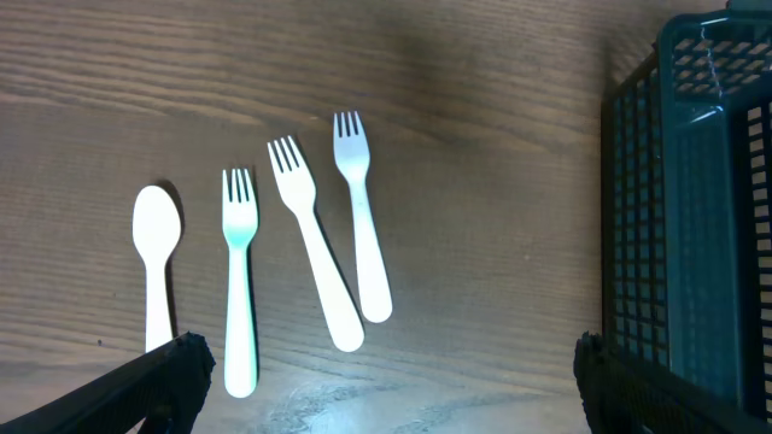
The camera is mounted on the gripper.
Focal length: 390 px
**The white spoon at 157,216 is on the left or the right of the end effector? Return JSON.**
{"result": "left"}

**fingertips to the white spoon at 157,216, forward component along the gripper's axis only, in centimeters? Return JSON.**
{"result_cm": 18.3}

